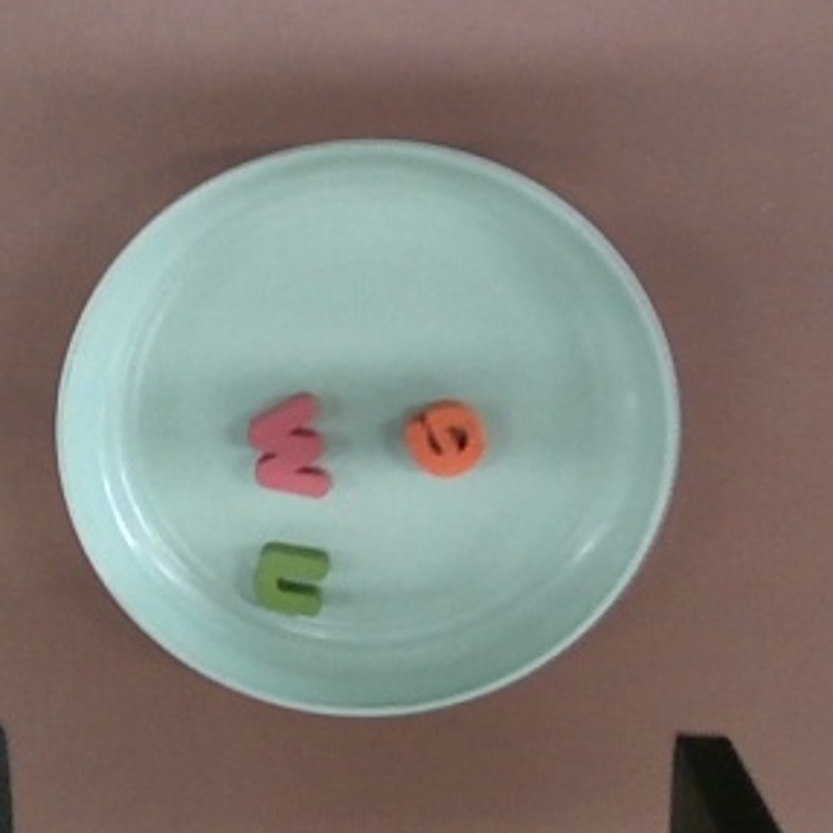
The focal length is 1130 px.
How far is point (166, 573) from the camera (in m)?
0.383
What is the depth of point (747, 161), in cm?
36.6
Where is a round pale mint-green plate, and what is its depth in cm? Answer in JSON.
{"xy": [381, 277], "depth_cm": 36.7}
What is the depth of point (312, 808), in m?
0.431
